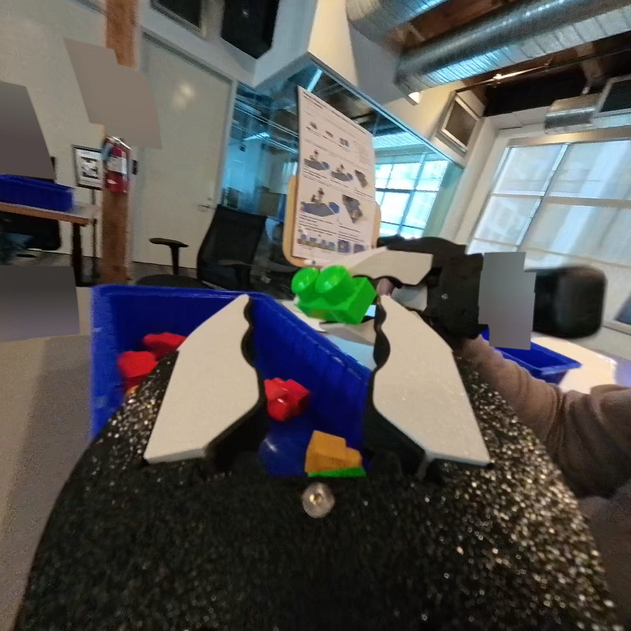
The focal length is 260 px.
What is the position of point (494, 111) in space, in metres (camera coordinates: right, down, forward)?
(2.473, -2.823, 3.665)

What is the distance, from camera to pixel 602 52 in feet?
7.659

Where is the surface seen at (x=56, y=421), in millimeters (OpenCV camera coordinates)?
(-268, 109, 273)

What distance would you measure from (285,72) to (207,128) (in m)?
1.177

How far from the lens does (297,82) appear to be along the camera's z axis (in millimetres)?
3286

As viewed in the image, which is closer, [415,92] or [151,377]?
[151,377]

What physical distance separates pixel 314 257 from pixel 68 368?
535mm

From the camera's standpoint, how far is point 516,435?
0.065 m

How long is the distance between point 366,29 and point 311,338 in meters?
3.428

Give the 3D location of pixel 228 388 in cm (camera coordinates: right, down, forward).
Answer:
(-2.5, 2.1, 7.6)

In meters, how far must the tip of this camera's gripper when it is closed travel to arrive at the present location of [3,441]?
0.328

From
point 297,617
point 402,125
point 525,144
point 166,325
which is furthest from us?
point 525,144

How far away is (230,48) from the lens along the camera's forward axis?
305.4cm

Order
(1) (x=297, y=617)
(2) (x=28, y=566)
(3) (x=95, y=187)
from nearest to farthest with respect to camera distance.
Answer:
(1) (x=297, y=617) → (2) (x=28, y=566) → (3) (x=95, y=187)

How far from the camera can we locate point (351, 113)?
4626mm

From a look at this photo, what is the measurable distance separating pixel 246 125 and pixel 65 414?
4.323 meters

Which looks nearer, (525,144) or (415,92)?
(415,92)

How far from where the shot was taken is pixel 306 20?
2.370 m

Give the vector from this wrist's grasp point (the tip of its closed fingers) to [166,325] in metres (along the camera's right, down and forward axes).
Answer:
(-0.248, 0.025, 0.296)

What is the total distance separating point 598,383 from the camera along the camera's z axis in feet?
2.704

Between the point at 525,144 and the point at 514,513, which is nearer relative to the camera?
the point at 514,513

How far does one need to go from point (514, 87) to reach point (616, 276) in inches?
106.18

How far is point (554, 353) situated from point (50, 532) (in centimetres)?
95.7

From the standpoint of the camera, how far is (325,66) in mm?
2495

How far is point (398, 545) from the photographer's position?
4.4 cm

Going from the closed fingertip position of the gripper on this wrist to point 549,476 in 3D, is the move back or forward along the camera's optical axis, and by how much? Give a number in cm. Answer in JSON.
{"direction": "back", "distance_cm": 8.7}

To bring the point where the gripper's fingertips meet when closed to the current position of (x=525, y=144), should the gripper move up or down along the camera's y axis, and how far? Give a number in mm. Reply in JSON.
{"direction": "up", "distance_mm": 2399}
